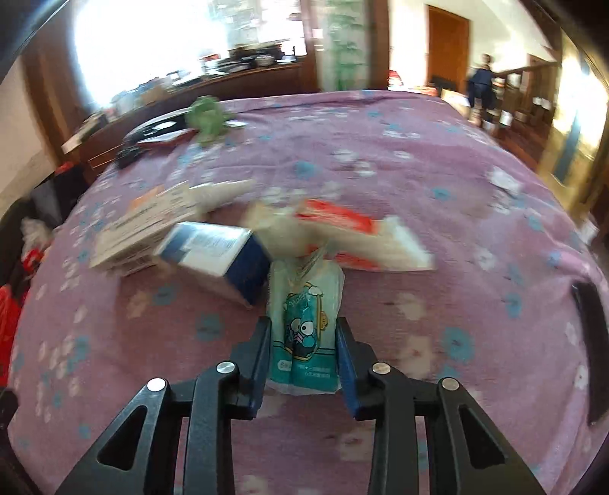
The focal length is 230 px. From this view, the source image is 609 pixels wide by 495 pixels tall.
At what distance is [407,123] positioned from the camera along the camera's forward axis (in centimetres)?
32.6

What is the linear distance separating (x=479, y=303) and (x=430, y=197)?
12.2 centimetres

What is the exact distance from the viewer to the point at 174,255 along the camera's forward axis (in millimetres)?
142

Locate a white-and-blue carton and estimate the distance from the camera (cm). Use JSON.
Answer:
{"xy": [216, 255], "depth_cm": 12.8}

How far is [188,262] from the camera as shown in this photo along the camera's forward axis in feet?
0.44

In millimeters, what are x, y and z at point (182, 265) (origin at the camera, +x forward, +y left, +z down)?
(136, 75, 2)

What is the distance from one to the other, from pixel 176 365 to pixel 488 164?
1.395 feet

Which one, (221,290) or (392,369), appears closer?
(392,369)

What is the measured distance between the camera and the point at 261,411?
112 mm

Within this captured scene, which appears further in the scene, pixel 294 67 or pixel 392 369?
pixel 294 67

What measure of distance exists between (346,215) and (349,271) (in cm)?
4.1

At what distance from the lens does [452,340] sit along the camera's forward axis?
4.84 inches

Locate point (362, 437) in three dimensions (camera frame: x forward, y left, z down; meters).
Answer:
(0.098, -0.034, 0.095)

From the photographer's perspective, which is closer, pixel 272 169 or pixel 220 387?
pixel 220 387

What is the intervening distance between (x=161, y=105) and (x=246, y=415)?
0.93 meters

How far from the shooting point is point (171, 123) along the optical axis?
0.42 m

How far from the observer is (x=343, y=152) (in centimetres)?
27.2

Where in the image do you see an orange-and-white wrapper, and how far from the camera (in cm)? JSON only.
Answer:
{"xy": [353, 236], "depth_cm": 13.9}

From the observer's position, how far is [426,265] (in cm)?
15.9
